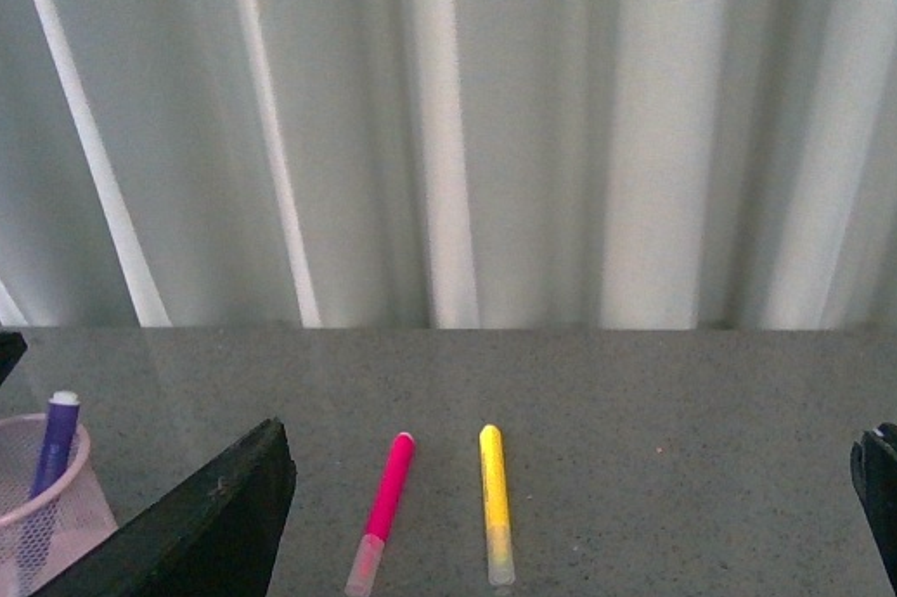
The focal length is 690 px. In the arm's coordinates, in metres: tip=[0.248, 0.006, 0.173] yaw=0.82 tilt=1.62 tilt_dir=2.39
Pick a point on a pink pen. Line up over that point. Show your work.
Pink pen: at (376, 530)
Spot straight below the gripper: below the image
Error right in the image ≈ -0.100 m
Error up in the image ≈ 0.245 m
Image right, in the arm's axes = (cos(yaw), sin(yaw)) = (cos(0.82), sin(0.82)) = (0.682, 0.731)
Image up, in the arm's axes = (-sin(yaw), cos(yaw)) = (-0.731, 0.682)
Move = error right * image right + error up * image up = -0.100 * (0.682, 0.731) + 0.245 * (-0.731, 0.682) = (-0.247, 0.094) m
Goal = tip + move = (0.248, 0.006) + (-0.247, 0.094) = (0.001, 0.100) m
Distance to move = sqrt((-0.247)^2 + 0.094^2) = 0.264 m
Already lined up (within 0.02 m)? 0.264 >= 0.02, so no
